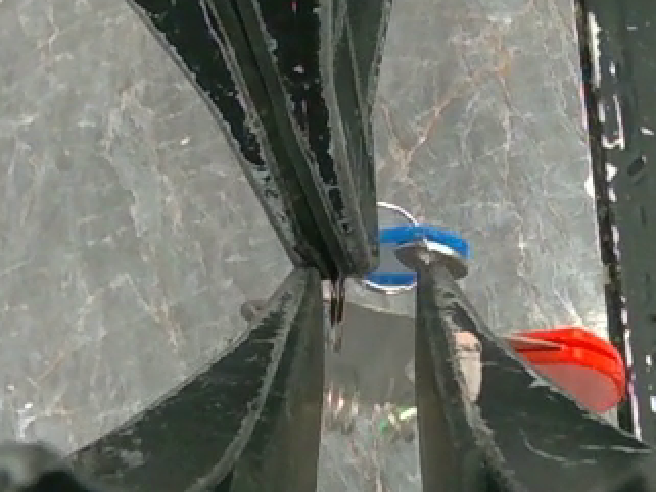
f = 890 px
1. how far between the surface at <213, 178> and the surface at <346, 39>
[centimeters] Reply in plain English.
From the surface at <213, 178> to the surface at <346, 39> it is 35.4 cm.
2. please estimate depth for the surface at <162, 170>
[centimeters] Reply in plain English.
The depth of the surface at <162, 170> is 50.5 cm.
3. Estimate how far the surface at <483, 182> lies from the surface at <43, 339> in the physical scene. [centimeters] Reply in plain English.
The direct distance between the surface at <43, 339> and the surface at <483, 182> works out to 25.0 cm.
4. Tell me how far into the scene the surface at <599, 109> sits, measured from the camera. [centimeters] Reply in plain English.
The surface at <599, 109> is at a depth of 44.7 cm.
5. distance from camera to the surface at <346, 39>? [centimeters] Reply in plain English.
The picture puts the surface at <346, 39> at a depth of 14.7 cm.
